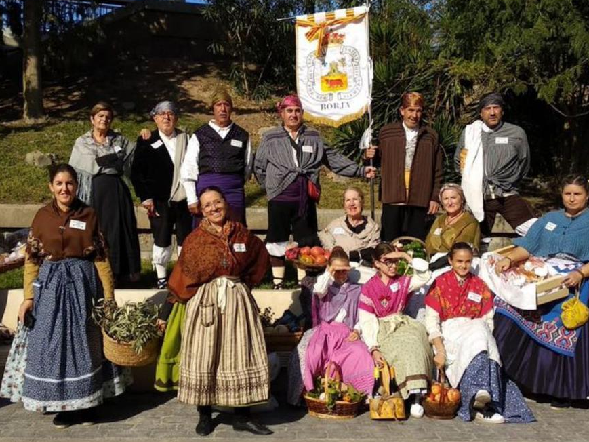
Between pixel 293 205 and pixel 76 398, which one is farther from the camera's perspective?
pixel 293 205

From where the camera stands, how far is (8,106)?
1307 centimetres

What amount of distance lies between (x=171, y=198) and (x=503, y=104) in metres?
2.97

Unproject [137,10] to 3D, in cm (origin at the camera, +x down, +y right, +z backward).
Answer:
(-462, -345, -1508)

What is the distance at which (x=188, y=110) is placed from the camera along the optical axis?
503 inches

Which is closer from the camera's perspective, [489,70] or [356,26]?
[356,26]

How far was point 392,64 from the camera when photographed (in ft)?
33.7

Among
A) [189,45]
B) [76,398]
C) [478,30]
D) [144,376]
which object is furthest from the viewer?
[189,45]

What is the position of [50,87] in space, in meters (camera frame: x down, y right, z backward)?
(-2.70, -4.94, -13.86)

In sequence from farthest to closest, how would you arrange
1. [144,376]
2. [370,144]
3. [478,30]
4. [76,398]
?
[478,30] > [370,144] > [144,376] > [76,398]

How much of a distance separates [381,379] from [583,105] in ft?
23.2

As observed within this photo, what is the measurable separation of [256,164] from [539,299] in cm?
249

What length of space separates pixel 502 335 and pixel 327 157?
6.76 feet

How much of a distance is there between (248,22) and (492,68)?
236 inches

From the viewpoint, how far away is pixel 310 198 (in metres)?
5.80

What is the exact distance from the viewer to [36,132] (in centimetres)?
1167

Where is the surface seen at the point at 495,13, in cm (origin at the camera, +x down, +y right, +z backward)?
(-236, 230, -797)

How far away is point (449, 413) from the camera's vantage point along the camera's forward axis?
4.46 m

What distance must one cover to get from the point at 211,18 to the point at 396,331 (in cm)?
1017

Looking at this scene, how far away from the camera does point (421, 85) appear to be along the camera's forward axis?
33.0 feet

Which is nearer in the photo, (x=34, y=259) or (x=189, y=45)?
(x=34, y=259)

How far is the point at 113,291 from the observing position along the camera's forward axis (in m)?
4.43

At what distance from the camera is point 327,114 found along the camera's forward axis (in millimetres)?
6396
